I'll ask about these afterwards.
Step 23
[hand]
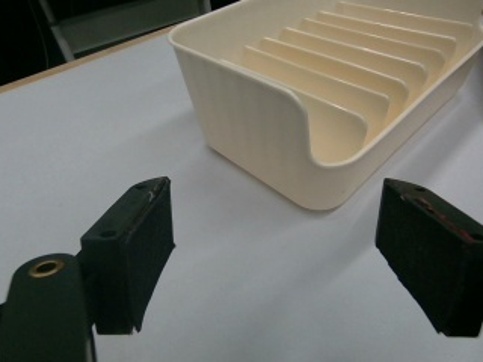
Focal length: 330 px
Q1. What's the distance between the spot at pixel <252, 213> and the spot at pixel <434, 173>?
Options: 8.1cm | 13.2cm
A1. 13.2cm

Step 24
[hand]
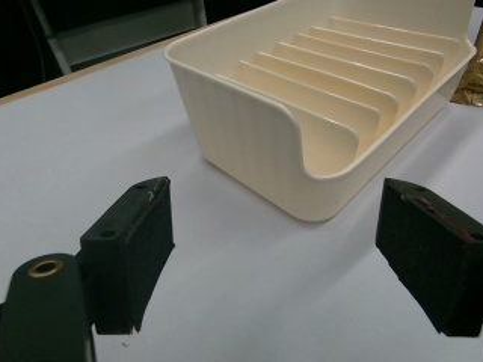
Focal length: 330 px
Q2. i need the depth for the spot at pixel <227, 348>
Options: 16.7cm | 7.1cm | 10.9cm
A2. 16.7cm

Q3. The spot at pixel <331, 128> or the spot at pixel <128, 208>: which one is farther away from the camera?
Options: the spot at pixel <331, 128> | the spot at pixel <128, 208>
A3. the spot at pixel <331, 128>

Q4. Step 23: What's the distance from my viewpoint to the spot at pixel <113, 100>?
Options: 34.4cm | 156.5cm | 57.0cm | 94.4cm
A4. 34.4cm

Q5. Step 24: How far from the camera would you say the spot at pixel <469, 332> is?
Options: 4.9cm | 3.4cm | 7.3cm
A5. 7.3cm

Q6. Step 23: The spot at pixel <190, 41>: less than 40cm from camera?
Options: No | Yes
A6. Yes

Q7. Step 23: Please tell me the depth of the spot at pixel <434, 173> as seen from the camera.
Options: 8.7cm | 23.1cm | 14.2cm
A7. 23.1cm

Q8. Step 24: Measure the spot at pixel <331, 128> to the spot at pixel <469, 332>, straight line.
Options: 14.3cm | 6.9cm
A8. 14.3cm

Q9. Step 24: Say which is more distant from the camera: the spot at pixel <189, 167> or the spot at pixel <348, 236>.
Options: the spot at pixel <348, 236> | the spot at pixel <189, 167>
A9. the spot at pixel <189, 167>

